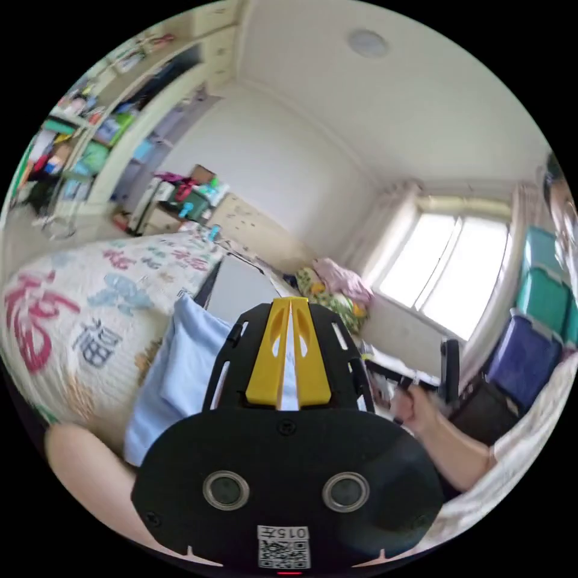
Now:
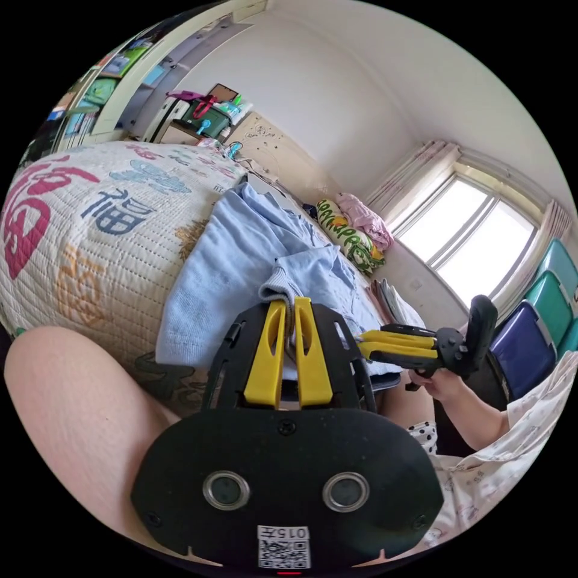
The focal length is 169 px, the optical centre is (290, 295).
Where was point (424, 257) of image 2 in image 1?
[406, 303]
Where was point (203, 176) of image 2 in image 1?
[170, 281]
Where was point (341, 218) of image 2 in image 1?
[319, 284]
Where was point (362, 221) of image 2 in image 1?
[338, 285]
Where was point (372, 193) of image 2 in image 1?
[346, 252]
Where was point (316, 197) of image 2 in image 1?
[295, 265]
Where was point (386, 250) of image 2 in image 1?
[368, 305]
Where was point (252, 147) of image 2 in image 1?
[231, 227]
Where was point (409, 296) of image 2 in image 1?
[397, 346]
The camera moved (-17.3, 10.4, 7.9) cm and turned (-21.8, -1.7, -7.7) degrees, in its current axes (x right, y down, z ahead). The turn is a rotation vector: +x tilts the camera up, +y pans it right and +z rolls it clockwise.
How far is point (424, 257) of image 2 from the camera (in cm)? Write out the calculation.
Same point in image 1: (406, 303)
Lens distortion: too large to triangulate
Depth: about 244.8 cm
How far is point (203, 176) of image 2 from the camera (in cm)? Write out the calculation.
Same point in image 1: (170, 281)
Lens distortion: too large to triangulate
Depth: about 59.8 cm
